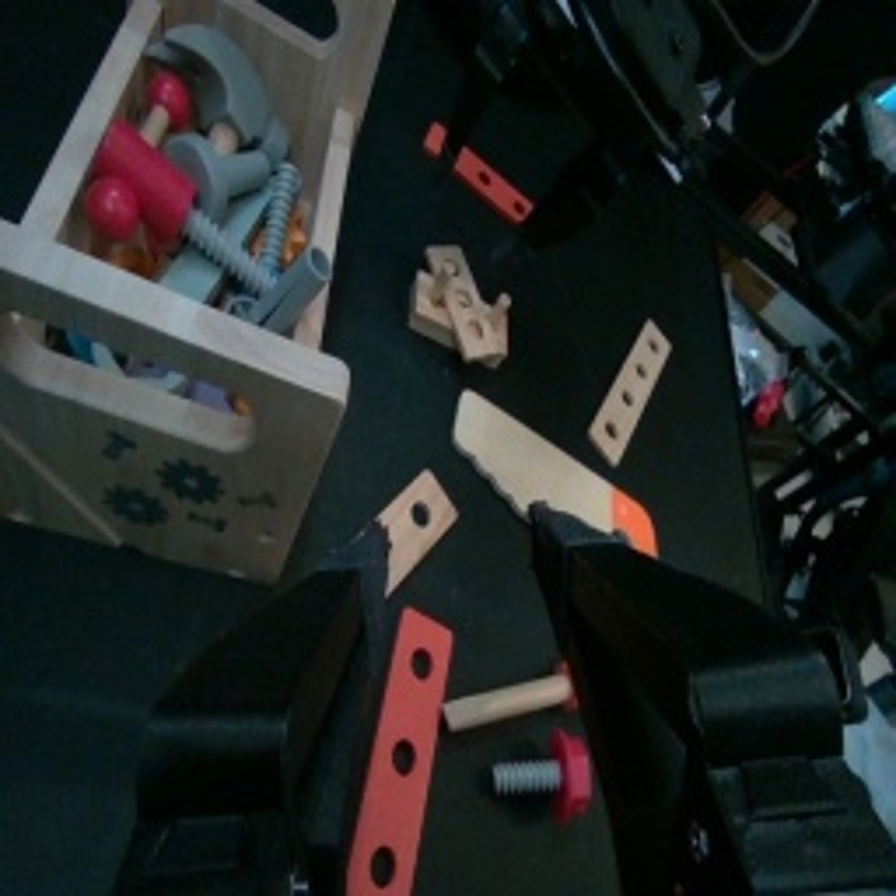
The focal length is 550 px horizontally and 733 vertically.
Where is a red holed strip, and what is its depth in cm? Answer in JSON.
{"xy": [393, 803], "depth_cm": 24.7}
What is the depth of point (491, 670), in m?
0.30
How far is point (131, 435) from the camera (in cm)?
18.2
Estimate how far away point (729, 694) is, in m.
0.07
